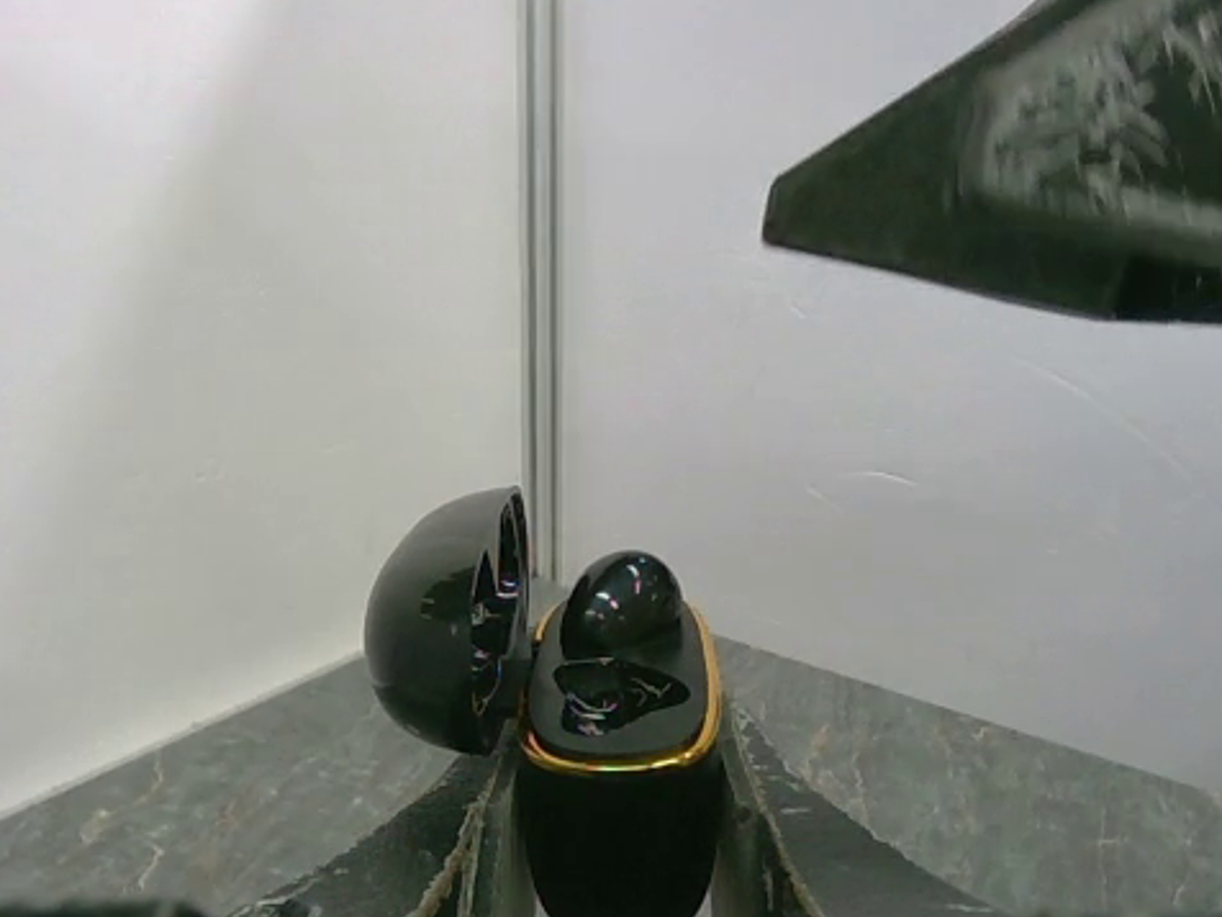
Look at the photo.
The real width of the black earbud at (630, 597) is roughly 16 mm.
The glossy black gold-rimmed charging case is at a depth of 120 mm.
